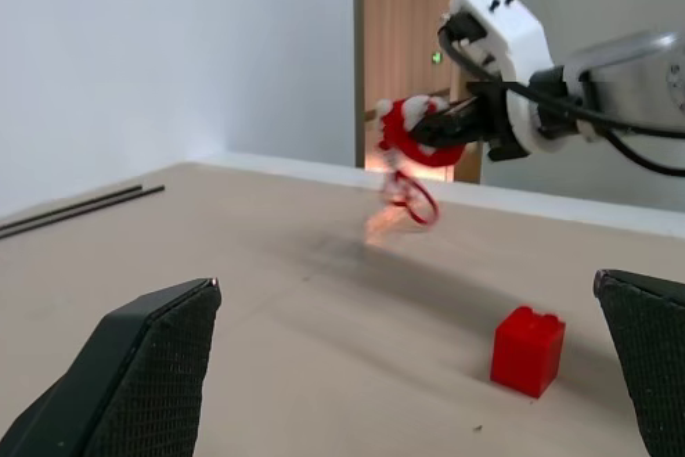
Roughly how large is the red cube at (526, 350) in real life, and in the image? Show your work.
Actual span ≈ 4.4 cm
Endpoints: (515, 389), (538, 314)
Span in pixels = √((538 - 515)² + (389 - 314)²) = 78 px
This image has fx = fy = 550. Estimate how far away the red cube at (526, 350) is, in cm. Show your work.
Distance = focal length · actual span / span in pixels = 550 · 4.4 / 78 = 31.0 cm
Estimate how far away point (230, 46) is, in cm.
84.2
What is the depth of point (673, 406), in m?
0.078
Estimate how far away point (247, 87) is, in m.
0.882
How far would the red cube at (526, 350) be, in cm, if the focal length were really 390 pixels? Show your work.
Distance = focal length · actual span / span in pixels = 390 · 4.4 / 78 = 22.0 cm
